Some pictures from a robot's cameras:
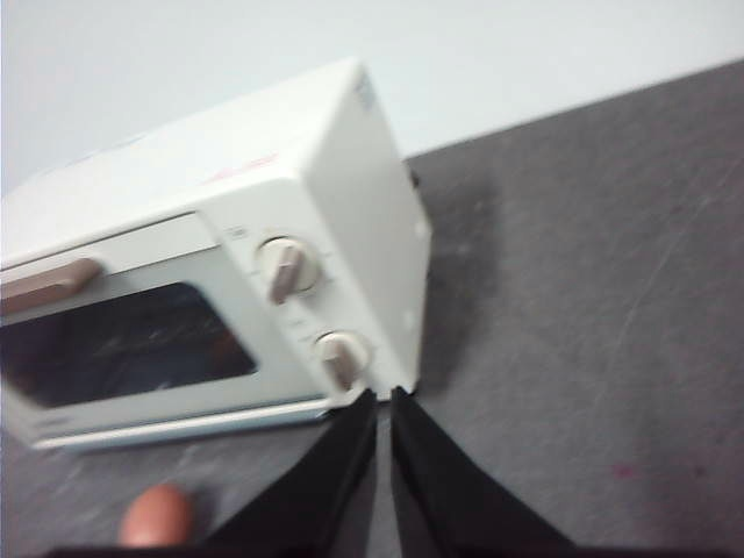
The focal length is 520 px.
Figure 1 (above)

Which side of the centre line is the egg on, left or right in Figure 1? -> left
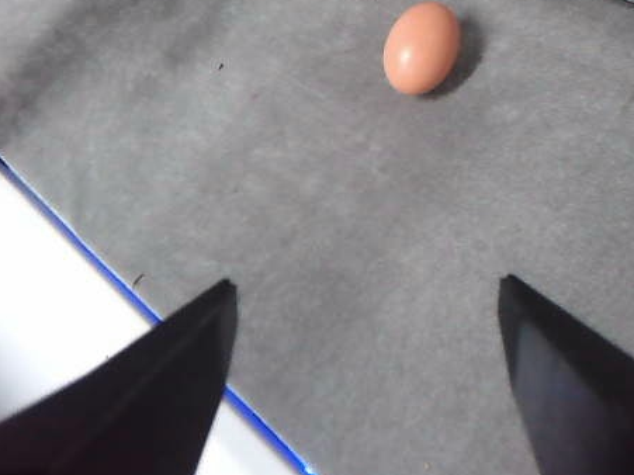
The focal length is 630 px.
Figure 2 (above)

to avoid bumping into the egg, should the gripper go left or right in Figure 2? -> left
